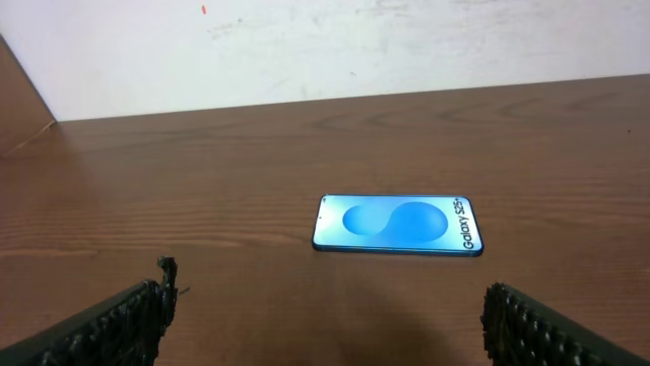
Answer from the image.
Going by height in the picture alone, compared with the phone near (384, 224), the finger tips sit lower.
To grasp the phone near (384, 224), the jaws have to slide right.
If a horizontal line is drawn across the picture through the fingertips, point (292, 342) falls below it.
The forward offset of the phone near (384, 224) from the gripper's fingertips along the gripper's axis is 0.207 metres.
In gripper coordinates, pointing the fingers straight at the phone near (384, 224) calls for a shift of 0.057 metres right and 0.109 metres down.
